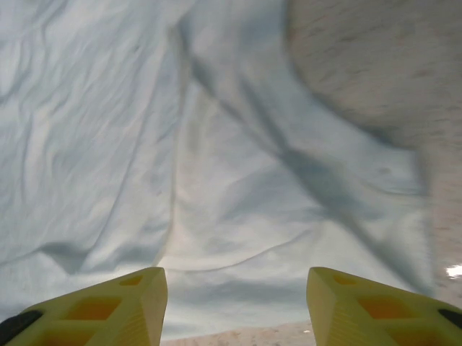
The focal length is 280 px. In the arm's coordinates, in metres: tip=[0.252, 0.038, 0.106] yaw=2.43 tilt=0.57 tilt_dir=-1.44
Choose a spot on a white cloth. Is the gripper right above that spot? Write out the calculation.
White cloth: at (166, 140)
Where the gripper would land: (302, 217)
Gap right in the image ≈ -0.106 m
Gap up in the image ≈ 0.051 m
Image right, in the arm's axes = (cos(yaw), sin(yaw)) = (cos(2.43), sin(2.43)) = (-0.757, 0.653)
Image up, in the arm's axes = (-sin(yaw), cos(yaw)) = (-0.653, -0.757)
Move = gap right × image right + gap up × image up = -0.106 × (-0.757, 0.653) + 0.051 × (-0.653, -0.757) = (0.047, -0.108) m
New position = tip + move = (0.252, 0.038) + (0.047, -0.108) = (0.299, -0.070) m
Length of the move = √(0.047² + (-0.108)²) = 0.118 m
Lined up (within 0.02 m)? 0.118 ≥ 0.02, so no
